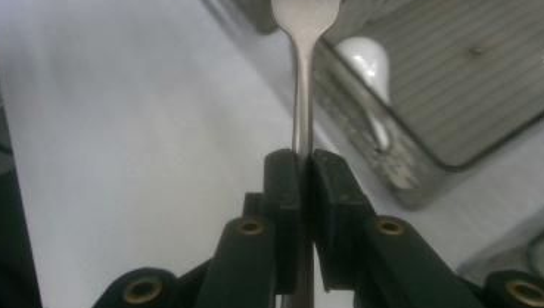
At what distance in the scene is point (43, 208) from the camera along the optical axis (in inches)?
9.71

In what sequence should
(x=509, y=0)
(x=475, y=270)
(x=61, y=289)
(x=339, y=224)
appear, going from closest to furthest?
(x=339, y=224), (x=475, y=270), (x=61, y=289), (x=509, y=0)

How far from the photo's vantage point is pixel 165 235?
0.225m

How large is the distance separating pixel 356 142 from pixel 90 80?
0.246 metres

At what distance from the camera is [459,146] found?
22.2 cm

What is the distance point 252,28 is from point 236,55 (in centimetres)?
3.3

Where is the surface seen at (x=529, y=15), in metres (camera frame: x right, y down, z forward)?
(0.212, -0.114, 0.260)

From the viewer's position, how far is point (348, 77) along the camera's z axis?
0.583 feet

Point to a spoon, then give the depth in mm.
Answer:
(363, 59), 240 mm

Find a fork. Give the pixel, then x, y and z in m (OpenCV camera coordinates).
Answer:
(301, 87), at (0.009, -0.019, 0.092)

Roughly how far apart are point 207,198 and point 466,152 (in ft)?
0.607

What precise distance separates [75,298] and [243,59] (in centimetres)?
22.1

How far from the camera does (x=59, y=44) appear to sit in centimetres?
32.2

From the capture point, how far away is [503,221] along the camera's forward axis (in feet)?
0.655

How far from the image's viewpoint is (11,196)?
346 mm

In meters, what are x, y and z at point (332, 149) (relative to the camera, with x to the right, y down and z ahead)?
(0.045, -0.003, 0.236)

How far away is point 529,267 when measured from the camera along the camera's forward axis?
0.612ft

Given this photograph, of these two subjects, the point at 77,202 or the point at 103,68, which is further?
the point at 103,68
